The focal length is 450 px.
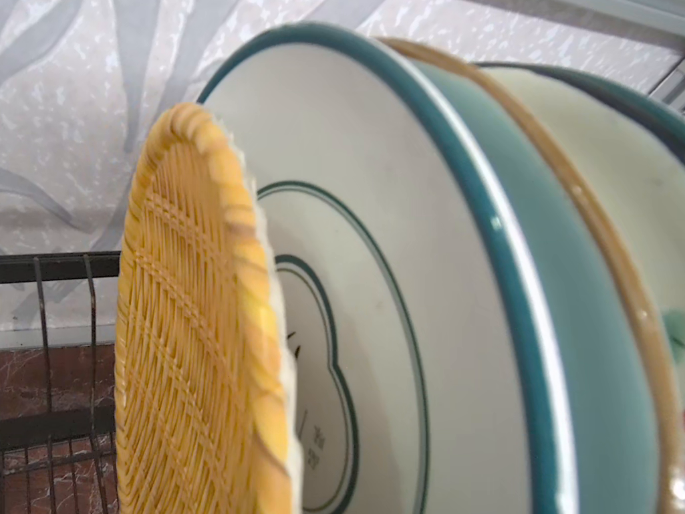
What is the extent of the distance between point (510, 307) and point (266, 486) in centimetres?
4.3

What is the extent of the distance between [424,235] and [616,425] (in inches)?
1.50

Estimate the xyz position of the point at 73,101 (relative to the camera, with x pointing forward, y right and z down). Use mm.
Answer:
(297, -192, -106)

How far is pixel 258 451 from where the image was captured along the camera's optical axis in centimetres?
6.6

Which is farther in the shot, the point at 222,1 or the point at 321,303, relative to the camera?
the point at 222,1

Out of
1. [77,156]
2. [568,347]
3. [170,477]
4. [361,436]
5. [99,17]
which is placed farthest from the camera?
[77,156]

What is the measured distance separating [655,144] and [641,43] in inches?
17.94

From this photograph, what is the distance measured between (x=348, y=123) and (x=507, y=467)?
69 millimetres

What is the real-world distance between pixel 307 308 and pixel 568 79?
8.9 cm

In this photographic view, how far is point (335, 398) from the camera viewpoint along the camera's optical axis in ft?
0.41

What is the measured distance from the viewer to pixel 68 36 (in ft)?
0.88

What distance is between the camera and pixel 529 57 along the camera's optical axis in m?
0.47

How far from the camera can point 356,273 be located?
114 mm

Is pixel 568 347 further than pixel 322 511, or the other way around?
pixel 322 511

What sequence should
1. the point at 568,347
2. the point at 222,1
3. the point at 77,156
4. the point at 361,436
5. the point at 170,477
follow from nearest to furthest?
the point at 568,347 < the point at 361,436 < the point at 170,477 < the point at 222,1 < the point at 77,156

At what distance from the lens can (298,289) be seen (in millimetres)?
138

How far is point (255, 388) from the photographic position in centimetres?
7.0

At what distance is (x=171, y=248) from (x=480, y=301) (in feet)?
0.38

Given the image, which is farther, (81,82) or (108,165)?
(108,165)

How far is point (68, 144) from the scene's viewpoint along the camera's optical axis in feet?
1.03

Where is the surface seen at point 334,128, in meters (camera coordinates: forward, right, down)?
(0.109, -0.003, -0.027)

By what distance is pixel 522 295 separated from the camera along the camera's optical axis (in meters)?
0.07

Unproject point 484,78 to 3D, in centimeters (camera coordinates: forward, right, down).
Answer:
(10.3, 2.6, -3.2)
